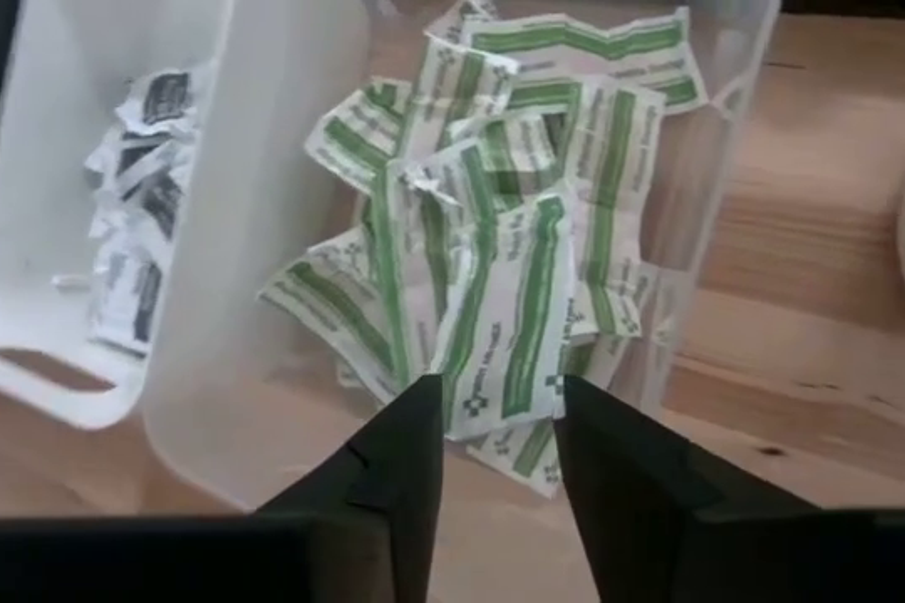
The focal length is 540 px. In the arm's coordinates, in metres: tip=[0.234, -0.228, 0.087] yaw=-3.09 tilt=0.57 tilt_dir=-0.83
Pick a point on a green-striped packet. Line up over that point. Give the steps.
Green-striped packet: at (506, 319)
Going straight down, the gripper lands at: (582, 369)
Offset right in the image: about -0.015 m
Offset up in the image: about 0.016 m
Image right, in the arm's axes = (cos(yaw), sin(yaw)) = (cos(-3.09), sin(-3.09)) = (-0.999, -0.052)
Image up, in the arm's axes = (-sin(yaw), cos(yaw)) = (0.052, -0.999)
Move = offset right * image right + offset up * image up = -0.015 * (-0.999, -0.052) + 0.016 * (0.052, -0.999) = (0.016, -0.015) m
Target = tip + move = (0.234, -0.228) + (0.016, -0.015) = (0.250, -0.243) m
Length of the move = sqrt(0.016^2 + (-0.015)^2) = 0.022 m
Lined up already (within 0.02 m)? 0.022 >= 0.02, so no
